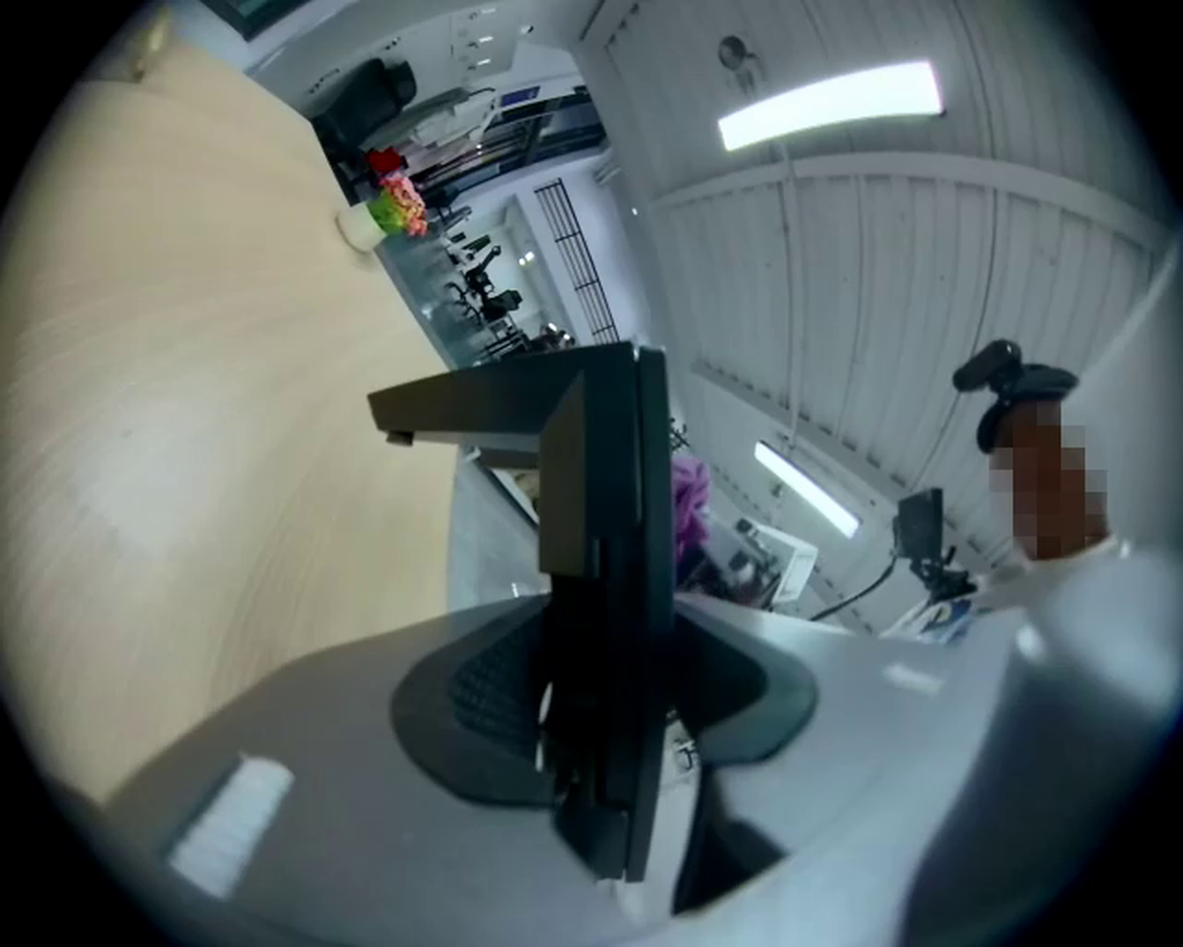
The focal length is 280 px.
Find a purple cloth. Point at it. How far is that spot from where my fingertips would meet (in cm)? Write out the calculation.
Where the fingertips would meet: at (614, 594), depth ≈ 11.0 cm
Purple cloth: at (692, 474), depth ≈ 21.6 cm
Forward = object depth - fingertip depth = 21.6 - 11.0 = 10.6 cm
Right of the fingertips ≈ 7.0 cm
Down from the fingertips ≈ -4.7 cm
Distance = √(forward² + right² + down²) = √(10.6² + 7.0² + (-4.7)²) = 13.5 cm
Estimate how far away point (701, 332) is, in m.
2.830
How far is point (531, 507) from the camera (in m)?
3.182
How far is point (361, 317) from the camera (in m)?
0.398
